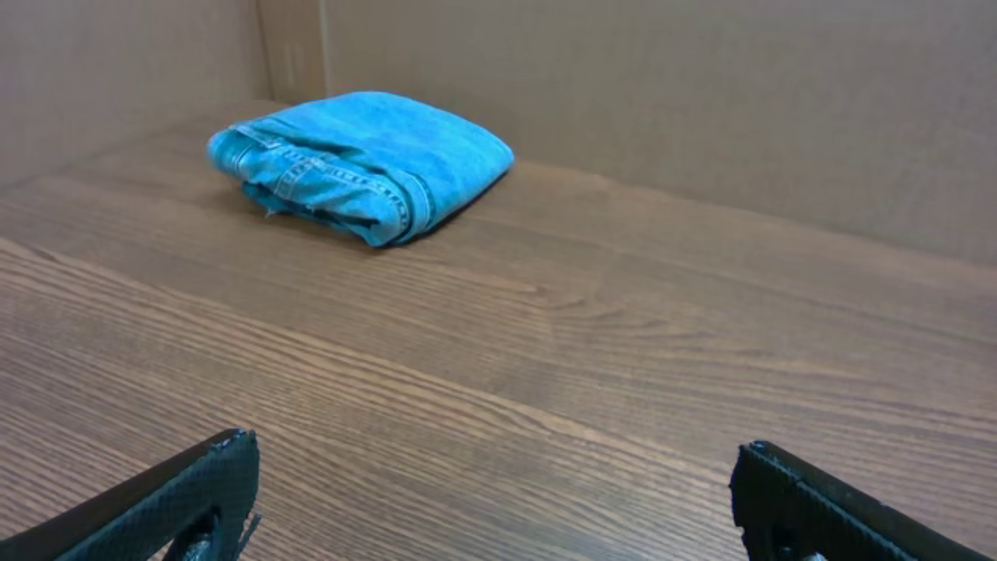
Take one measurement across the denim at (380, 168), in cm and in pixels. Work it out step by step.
Physical size ≈ 21.2 cm
Edge pixels: (241, 122), (470, 199)
Size in pixels = √((470 − 241)² + (199 − 122)²) = 242 px
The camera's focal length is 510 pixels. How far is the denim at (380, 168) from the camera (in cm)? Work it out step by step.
Depth = focal length × physical size / size in pixels = 510 × 21.2 / 242 = 44.7 cm
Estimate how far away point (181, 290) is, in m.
0.363
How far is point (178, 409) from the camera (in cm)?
28.2
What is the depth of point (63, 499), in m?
0.236
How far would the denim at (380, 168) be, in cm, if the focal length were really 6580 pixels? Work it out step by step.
Depth = focal length × physical size / size in pixels = 6580 × 21.2 / 242 = 576.4 cm
